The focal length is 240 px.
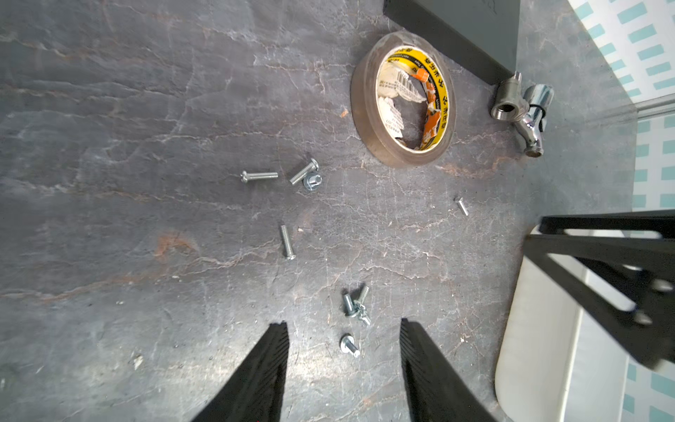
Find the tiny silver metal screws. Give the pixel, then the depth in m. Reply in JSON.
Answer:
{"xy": [288, 240], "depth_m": 0.157}

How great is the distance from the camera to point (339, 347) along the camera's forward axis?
0.582 feet

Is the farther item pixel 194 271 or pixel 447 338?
pixel 447 338

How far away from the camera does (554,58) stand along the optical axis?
1.140 feet

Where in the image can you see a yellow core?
(403, 99)

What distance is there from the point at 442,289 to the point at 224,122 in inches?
8.94

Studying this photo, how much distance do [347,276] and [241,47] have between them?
0.164 meters

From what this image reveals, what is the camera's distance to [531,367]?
0.238 metres

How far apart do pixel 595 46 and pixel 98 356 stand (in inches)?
29.20

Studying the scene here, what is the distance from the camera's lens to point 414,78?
8.51 inches

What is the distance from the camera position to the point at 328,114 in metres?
0.176

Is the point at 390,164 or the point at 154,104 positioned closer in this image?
the point at 154,104

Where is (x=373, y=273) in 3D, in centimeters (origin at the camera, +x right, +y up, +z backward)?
(2.7, -5.2, -19.2)

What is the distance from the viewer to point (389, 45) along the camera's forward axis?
0.178 m

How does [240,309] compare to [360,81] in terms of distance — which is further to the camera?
[360,81]

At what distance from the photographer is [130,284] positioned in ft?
0.402

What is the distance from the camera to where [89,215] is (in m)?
0.116

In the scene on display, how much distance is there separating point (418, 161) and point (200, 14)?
0.171m

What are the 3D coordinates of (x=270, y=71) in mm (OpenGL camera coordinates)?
(-47, 83, -157)
